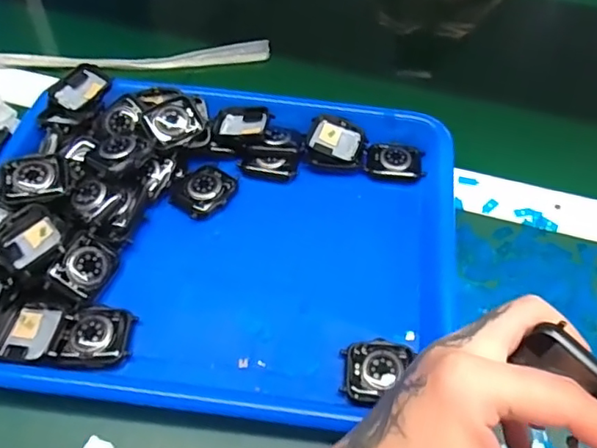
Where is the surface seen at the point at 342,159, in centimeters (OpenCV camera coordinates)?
(3.5, -5.2, 42.6)

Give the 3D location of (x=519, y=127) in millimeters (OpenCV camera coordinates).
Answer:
(448, -195, 1057)

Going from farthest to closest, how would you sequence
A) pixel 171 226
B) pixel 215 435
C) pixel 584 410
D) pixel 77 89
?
pixel 77 89 → pixel 171 226 → pixel 215 435 → pixel 584 410

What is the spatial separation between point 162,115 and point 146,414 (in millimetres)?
206

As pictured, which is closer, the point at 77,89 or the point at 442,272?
the point at 442,272

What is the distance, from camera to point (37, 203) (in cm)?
37.5

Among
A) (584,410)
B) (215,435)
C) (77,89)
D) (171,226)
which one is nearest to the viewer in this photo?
(584,410)

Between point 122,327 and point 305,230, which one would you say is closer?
point 122,327

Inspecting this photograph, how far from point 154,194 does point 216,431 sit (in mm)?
171

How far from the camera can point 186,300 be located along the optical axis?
379 millimetres

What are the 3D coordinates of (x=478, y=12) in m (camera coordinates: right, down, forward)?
(0.322, -0.378, 0.923)

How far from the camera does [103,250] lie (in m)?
0.374

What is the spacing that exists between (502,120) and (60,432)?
97.6 centimetres

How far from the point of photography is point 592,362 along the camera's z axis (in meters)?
0.213

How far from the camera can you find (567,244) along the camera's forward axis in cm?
39.3

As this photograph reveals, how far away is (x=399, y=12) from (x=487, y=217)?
0.612 meters

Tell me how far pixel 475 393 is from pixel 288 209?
9.28 inches

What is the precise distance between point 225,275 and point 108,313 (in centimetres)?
7.9

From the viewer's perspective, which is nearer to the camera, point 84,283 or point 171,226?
point 84,283

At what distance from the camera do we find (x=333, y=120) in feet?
1.426

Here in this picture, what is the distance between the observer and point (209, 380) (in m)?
0.340

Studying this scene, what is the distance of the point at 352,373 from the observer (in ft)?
1.096

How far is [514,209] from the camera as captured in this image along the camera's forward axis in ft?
1.349
